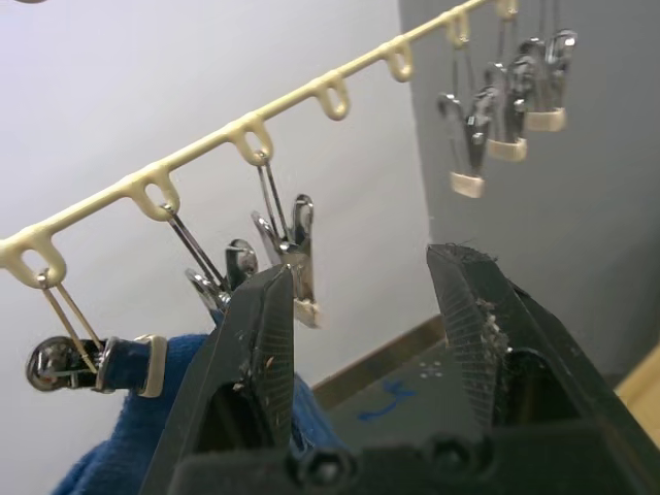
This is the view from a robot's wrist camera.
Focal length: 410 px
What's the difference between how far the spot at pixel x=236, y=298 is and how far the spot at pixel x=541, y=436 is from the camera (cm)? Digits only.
2.9
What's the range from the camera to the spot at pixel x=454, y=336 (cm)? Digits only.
8.7
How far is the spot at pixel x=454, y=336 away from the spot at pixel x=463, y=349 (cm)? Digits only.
0.6
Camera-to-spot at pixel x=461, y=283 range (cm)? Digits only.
8.1
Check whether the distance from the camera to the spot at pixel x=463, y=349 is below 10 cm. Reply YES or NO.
YES
